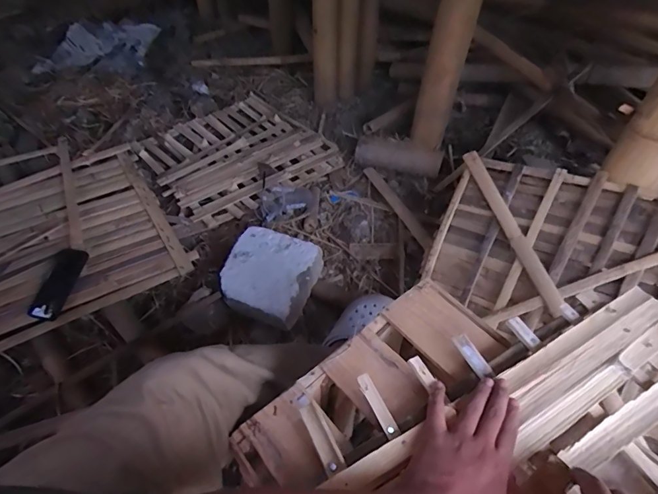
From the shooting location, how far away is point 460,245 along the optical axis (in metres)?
0.95

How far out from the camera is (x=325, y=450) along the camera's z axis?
1.486ft

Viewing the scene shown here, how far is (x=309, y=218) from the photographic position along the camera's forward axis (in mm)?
1145

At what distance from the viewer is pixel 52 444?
1.272 ft

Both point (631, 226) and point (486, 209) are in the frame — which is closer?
point (631, 226)

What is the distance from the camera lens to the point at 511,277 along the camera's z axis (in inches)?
34.56

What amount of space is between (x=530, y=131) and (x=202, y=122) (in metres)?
1.13

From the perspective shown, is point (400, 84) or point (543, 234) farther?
point (400, 84)

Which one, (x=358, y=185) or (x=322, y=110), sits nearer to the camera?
(x=358, y=185)

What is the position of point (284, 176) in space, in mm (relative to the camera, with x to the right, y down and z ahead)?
(-135, -211, 1235)

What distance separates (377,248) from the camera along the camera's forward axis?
112.6 centimetres

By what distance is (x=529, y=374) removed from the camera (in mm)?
513

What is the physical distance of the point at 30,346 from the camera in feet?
2.64

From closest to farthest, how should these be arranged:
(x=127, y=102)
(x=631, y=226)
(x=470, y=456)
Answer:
(x=470, y=456), (x=631, y=226), (x=127, y=102)

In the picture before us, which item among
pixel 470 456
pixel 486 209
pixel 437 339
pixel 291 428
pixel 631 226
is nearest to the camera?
pixel 470 456

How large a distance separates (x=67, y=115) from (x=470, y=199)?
1.27m

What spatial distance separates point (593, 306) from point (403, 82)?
1.18m

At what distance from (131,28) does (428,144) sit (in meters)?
1.33

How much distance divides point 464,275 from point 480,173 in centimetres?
24.3

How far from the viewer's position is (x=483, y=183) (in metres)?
0.97

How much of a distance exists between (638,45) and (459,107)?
1.658 ft

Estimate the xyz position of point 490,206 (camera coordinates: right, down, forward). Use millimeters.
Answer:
(356, -90, 950)

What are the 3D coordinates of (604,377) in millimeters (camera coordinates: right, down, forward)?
(325, 155, 518)
